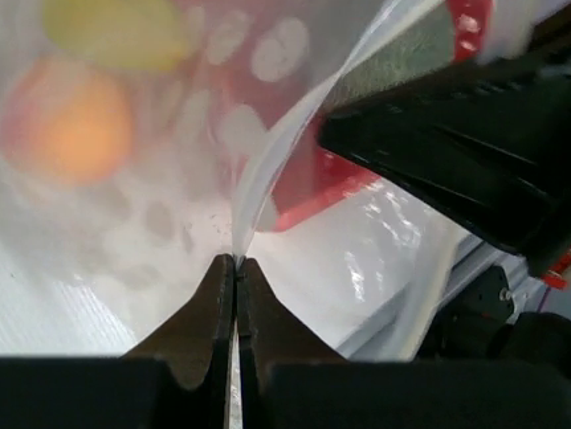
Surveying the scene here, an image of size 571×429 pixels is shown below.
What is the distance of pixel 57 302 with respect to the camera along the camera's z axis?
13.49 inches

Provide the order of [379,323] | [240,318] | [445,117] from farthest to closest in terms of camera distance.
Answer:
[379,323] → [445,117] → [240,318]

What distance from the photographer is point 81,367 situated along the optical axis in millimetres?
32

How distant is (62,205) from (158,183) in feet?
0.21

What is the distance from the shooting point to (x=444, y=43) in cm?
36.0

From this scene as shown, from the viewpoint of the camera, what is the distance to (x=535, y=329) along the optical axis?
0.48 meters

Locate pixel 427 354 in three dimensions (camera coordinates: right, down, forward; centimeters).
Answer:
(15.0, 14.9, 56.5)

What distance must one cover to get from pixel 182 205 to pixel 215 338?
0.27 meters

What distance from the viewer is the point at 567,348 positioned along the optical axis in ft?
1.51

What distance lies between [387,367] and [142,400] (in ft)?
0.05

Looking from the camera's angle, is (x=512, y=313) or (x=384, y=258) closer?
(x=384, y=258)

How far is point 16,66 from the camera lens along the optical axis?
30.0cm

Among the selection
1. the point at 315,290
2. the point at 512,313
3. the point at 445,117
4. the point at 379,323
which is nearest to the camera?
the point at 445,117

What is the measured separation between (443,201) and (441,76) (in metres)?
0.04

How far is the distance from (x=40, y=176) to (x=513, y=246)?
0.27m

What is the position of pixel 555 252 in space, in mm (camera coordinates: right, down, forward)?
(82, 11, 163)

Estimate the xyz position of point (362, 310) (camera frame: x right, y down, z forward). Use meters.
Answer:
(0.074, 0.093, 0.511)

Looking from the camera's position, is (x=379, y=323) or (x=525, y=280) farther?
(x=525, y=280)

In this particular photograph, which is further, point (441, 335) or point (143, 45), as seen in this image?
point (441, 335)

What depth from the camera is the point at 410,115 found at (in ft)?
0.56

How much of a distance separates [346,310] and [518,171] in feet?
1.14

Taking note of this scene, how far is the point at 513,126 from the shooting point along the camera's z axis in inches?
6.38

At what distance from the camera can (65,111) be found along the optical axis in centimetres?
30.5
